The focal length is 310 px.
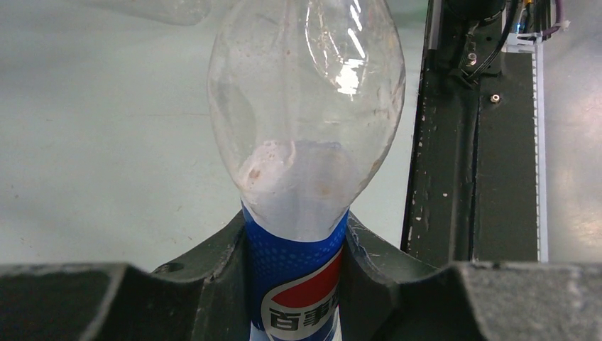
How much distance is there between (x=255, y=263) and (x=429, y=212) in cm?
25.8

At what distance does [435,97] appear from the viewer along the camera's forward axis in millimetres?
354

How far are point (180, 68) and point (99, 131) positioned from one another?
13.2 centimetres

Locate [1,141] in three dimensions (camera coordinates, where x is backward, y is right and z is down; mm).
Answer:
(-401, -400, -39)

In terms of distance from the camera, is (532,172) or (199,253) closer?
(199,253)

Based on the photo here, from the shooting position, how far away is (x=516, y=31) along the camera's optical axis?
37.4 cm

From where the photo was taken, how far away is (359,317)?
2.68 inches

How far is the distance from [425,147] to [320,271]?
10.96 inches

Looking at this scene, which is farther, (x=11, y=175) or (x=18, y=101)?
(x=18, y=101)

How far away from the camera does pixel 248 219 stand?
93 mm

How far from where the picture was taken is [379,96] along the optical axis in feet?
0.268

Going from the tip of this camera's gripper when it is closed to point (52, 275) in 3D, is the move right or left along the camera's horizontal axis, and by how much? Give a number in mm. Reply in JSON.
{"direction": "left", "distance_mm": 25}

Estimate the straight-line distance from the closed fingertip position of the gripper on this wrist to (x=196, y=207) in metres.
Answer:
0.226

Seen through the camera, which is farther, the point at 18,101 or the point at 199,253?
the point at 18,101

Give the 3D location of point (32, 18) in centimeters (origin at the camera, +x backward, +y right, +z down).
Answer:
(-47.6, -42.5, -24.0)

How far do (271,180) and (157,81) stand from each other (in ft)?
1.304

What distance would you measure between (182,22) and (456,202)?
17.07 inches

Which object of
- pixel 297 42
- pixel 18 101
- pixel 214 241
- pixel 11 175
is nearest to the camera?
pixel 297 42

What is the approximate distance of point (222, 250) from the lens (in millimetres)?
87

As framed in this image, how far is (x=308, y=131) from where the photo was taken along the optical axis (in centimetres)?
7.6

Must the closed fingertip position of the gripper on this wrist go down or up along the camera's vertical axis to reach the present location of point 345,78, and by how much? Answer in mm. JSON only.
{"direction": "up", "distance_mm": 41}

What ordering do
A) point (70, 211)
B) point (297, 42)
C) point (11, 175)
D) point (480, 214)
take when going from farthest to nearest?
point (11, 175) > point (70, 211) > point (480, 214) > point (297, 42)

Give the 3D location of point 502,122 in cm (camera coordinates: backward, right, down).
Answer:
(-33.3, 21.9, -5.4)

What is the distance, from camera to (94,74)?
42.3 cm

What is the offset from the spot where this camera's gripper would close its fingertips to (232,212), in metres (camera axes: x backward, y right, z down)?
(-0.186, -0.075, 0.027)

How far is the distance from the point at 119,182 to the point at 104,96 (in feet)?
0.439

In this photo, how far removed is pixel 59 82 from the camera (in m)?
0.425
